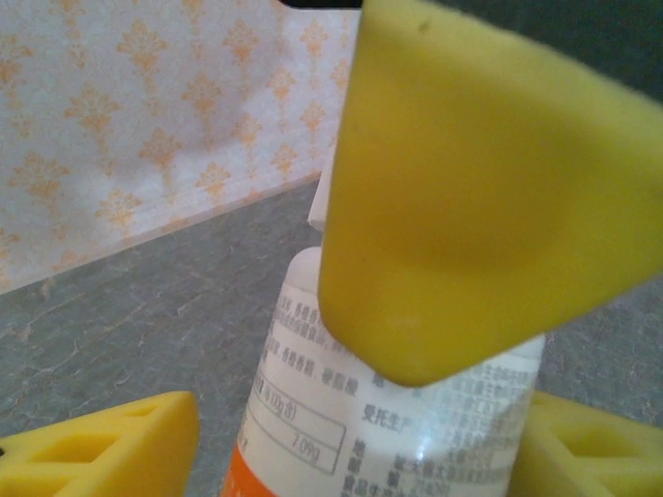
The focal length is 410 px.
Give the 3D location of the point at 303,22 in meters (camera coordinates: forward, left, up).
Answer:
(0.630, 0.037, 0.354)

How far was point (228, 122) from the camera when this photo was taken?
60.0 cm

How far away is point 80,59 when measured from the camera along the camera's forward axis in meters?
0.436

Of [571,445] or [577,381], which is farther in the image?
[577,381]

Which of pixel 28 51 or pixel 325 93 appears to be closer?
pixel 28 51

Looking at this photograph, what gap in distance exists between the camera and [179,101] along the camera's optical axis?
1.755ft

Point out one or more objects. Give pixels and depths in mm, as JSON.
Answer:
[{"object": "white bottle", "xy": [404, 415], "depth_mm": 48}]

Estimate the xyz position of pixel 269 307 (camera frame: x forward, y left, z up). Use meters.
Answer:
(0.423, 0.059, -0.060)

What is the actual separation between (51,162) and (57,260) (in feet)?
0.393

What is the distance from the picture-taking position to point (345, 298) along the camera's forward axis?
46 millimetres

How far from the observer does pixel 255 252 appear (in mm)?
513

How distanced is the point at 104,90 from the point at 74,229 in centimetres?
17.0

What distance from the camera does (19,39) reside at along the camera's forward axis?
0.395 m

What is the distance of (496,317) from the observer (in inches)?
1.60

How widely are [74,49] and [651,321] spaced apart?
0.674 m

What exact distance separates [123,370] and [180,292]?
111mm

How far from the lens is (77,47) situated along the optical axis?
16.97 inches

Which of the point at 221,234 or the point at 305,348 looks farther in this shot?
the point at 221,234
